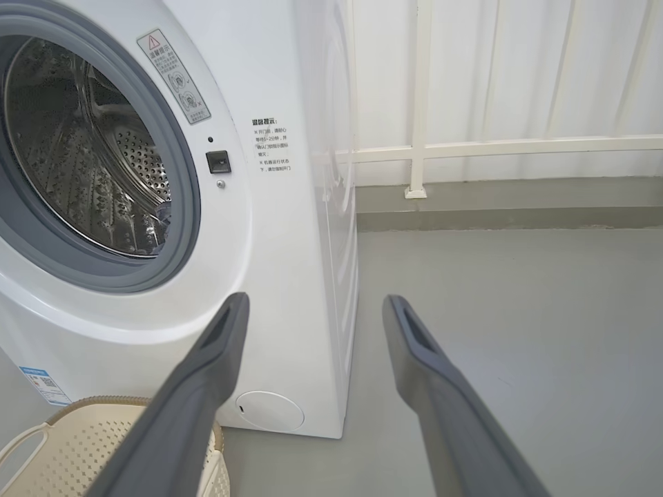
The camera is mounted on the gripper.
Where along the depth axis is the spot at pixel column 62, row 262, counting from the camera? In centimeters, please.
41.2
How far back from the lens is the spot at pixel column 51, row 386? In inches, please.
20.9
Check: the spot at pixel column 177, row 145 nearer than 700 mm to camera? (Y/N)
Y
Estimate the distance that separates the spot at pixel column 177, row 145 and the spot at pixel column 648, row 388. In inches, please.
30.3
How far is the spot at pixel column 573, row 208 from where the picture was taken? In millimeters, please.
948
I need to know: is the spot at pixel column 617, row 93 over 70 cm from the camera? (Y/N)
Y
